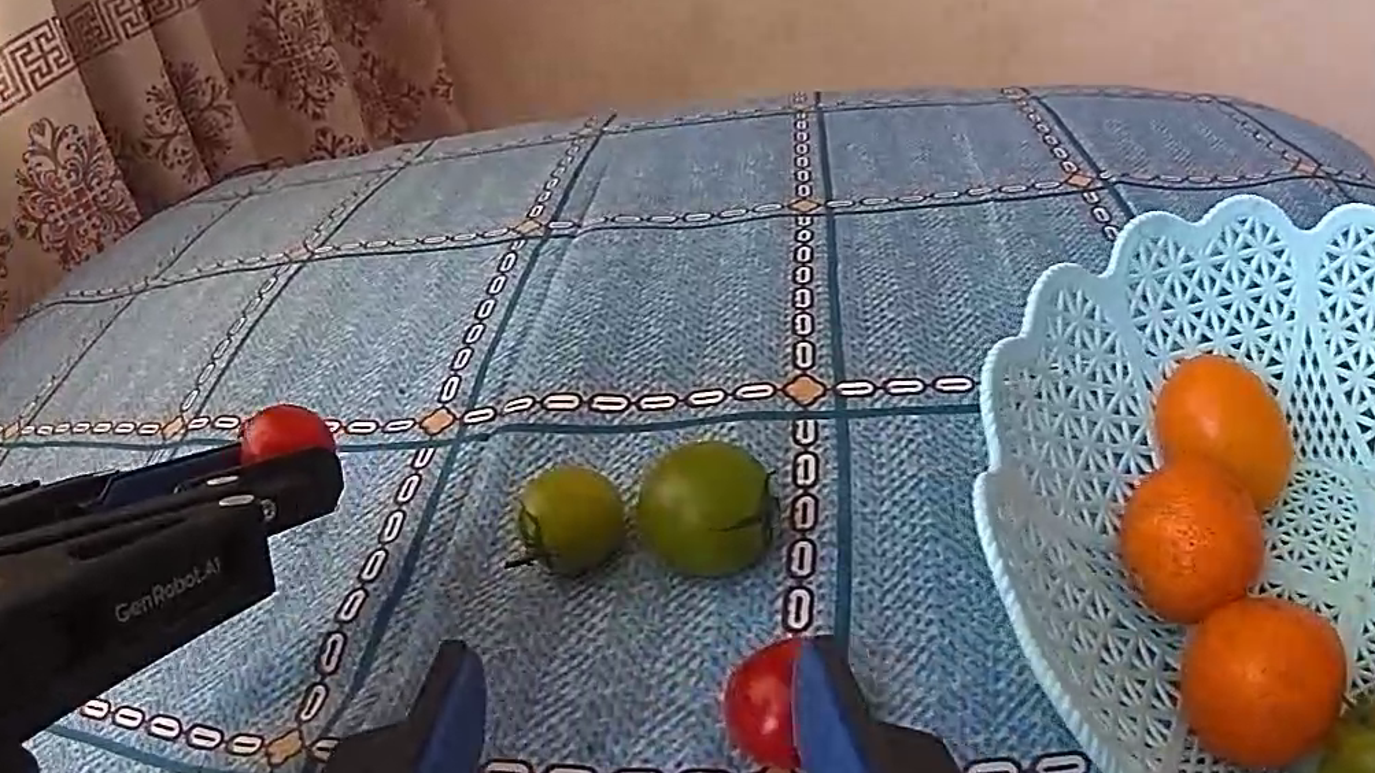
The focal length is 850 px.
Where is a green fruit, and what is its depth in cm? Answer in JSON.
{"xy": [703, 513], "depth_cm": 20.5}
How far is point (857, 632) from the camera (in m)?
0.198
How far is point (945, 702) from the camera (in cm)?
17.7
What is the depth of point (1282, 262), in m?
0.197
